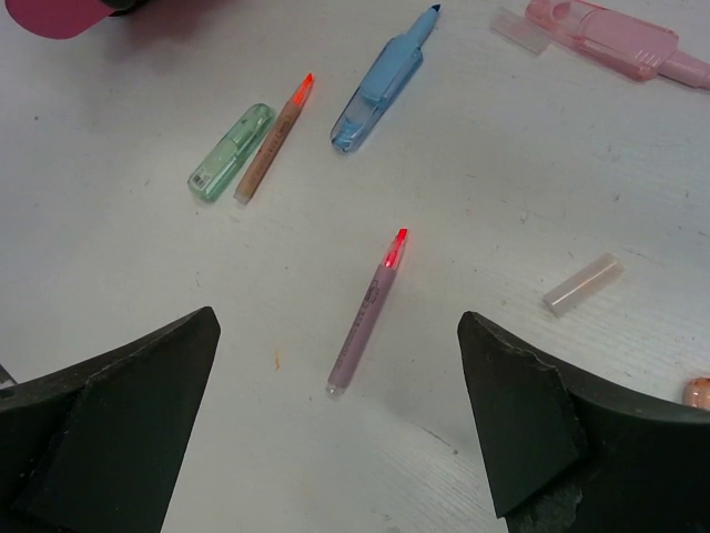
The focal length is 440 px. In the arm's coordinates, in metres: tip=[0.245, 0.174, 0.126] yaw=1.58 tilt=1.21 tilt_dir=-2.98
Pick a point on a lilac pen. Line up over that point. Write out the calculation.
Lilac pen: pixel (353, 347)
Where the gripper would land: (416, 355)
Offset right in the picture ≈ -0.036 m
Offset up in the picture ≈ 0.005 m
Picture right, in the arm's axes = (cos(yaw), sin(yaw)) = (cos(1.58), sin(1.58)) = (-0.009, 1.000)
Picture up, in the arm's axes = (-sin(yaw), cos(yaw)) = (-1.000, -0.009)
Move = offset right · picture right + offset up · picture up = -0.036 · (-0.009, 1.000) + 0.005 · (-1.000, -0.009) = (-0.005, -0.036) m
New position = tip + move = (0.245, 0.174) + (-0.005, -0.036) = (0.240, 0.138) m
Distance to move = √((-0.005)² + (-0.036)²) = 0.036 m
Lined up to begin with (within 0.02 m)? 0.036 ≥ 0.02, so no
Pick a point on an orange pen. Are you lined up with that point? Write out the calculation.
Orange pen: pixel (290, 113)
Where the gripper would land: (416, 355)
Offset right in the picture ≈ -0.082 m
Offset up in the picture ≈ 0.173 m
Picture right, in the arm's axes = (cos(yaw), sin(yaw)) = (cos(1.58), sin(1.58)) = (-0.009, 1.000)
Picture up, in the arm's axes = (-sin(yaw), cos(yaw)) = (-1.000, -0.009)
Move = offset right · picture right + offset up · picture up = -0.082 · (-0.009, 1.000) + 0.173 · (-1.000, -0.009) = (-0.172, -0.084) m
New position = tip + move = (0.245, 0.174) + (-0.172, -0.084) = (0.073, 0.090) m
Distance to move = √((-0.172)² + (-0.084)²) = 0.191 m
Lined up (within 0.02 m)? 0.191 ≥ 0.02, so no
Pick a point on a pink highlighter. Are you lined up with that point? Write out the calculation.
Pink highlighter: pixel (639, 49)
Where the gripper would land: (416, 355)
Offset right in the picture ≈ 0.132 m
Offset up in the picture ≈ 0.155 m
Picture right, in the arm's axes = (cos(yaw), sin(yaw)) = (cos(1.58), sin(1.58)) = (-0.009, 1.000)
Picture up, in the arm's axes = (-sin(yaw), cos(yaw)) = (-1.000, -0.009)
Move = offset right · picture right + offset up · picture up = 0.132 · (-0.009, 1.000) + 0.155 · (-1.000, -0.009) = (-0.156, 0.131) m
New position = tip + move = (0.245, 0.174) + (-0.156, 0.131) = (0.089, 0.305) m
Distance to move = √((-0.156)² + 0.131²) = 0.204 m
Lined up (within 0.02 m)? 0.204 ≥ 0.02, so no
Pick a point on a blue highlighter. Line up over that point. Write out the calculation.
Blue highlighter: pixel (401, 58)
Where the gripper would land: (416, 355)
Offset right in the picture ≈ 0.003 m
Offset up in the picture ≈ 0.189 m
Picture right, in the arm's axes = (cos(yaw), sin(yaw)) = (cos(1.58), sin(1.58)) = (-0.009, 1.000)
Picture up, in the arm's axes = (-sin(yaw), cos(yaw)) = (-1.000, -0.009)
Move = offset right · picture right + offset up · picture up = 0.003 · (-0.009, 1.000) + 0.189 · (-1.000, -0.009) = (-0.189, 0.001) m
New position = tip + move = (0.245, 0.174) + (-0.189, 0.001) = (0.056, 0.175) m
Distance to move = √((-0.189)² + 0.001²) = 0.189 m
Lined up to begin with (within 0.02 m)? 0.189 ≥ 0.02, so no
